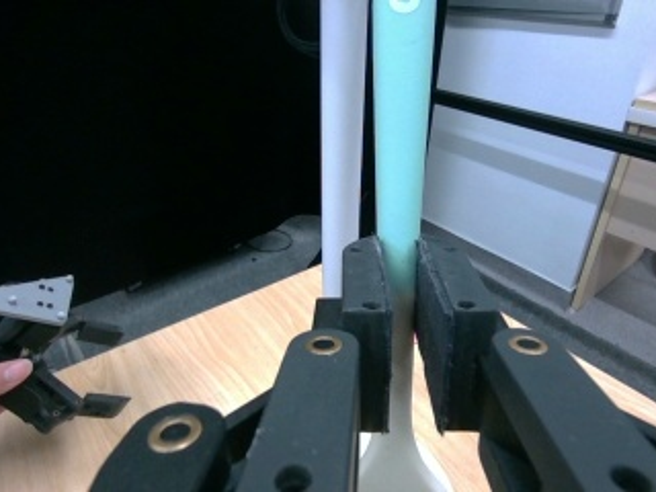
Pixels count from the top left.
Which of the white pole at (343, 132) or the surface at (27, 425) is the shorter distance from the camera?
The nearer one is the white pole at (343, 132).
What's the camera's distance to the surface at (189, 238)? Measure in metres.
Estimated at 1.622 metres.
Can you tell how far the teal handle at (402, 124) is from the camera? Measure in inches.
Roughly 3.3 inches from the viewpoint.
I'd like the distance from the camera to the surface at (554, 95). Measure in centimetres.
It's roughly 137.2 centimetres from the lens.
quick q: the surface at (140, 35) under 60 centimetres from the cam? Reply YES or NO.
NO
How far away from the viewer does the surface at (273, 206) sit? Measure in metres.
It's roughly 1.787 metres from the lens.
